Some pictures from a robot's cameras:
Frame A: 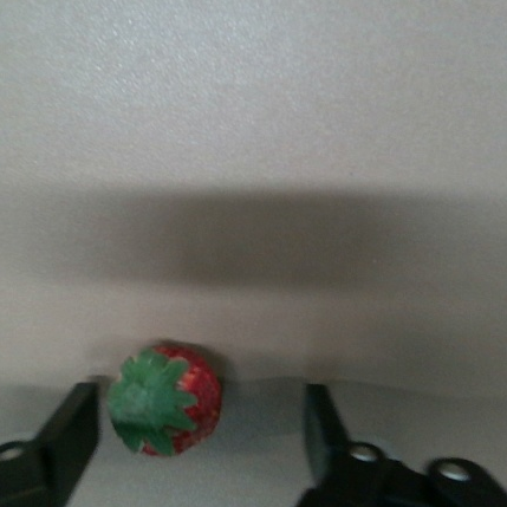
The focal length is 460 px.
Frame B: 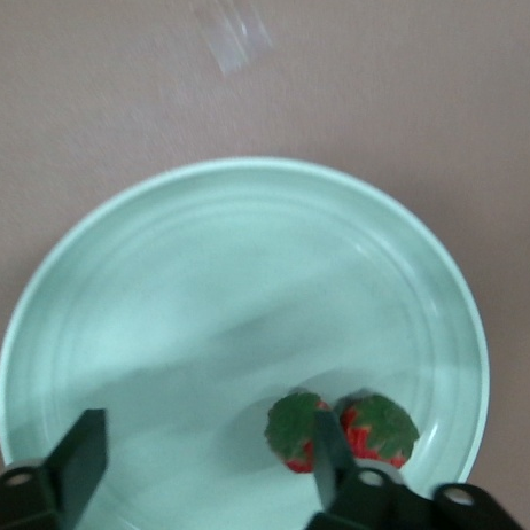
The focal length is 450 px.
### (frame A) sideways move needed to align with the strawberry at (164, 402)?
left: 8 mm

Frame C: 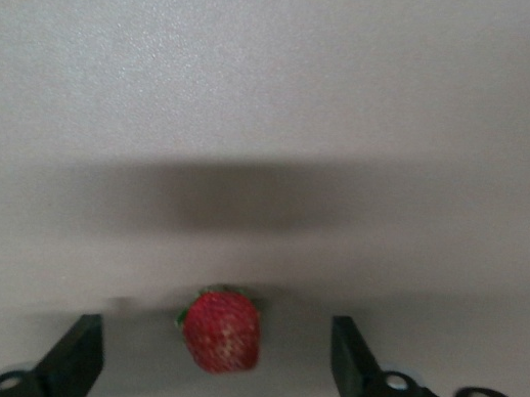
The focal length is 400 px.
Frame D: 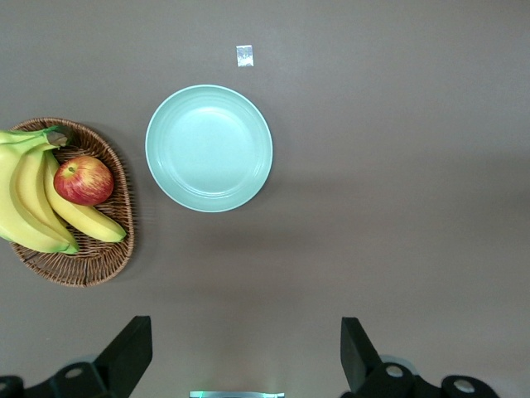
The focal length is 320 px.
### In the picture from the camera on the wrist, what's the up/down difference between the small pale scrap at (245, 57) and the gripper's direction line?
up: 255 mm

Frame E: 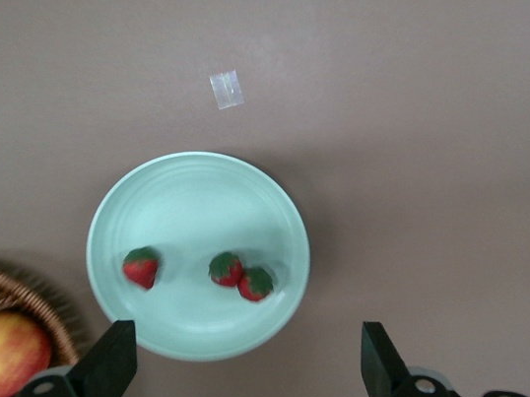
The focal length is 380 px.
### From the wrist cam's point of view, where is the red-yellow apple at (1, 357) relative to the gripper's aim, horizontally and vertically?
left: 209 mm and down: 88 mm

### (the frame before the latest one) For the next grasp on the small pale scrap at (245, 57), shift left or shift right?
left

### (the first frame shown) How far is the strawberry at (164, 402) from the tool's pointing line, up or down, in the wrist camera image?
up: 15 mm

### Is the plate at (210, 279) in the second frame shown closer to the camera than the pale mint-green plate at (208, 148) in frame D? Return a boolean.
true

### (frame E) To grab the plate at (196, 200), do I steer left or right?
left

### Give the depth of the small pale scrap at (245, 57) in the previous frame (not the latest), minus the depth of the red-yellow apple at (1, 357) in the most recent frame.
183 mm

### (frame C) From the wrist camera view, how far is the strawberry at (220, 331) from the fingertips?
about 12 mm

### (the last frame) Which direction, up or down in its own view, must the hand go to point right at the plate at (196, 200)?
up

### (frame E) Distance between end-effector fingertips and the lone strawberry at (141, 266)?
about 204 mm

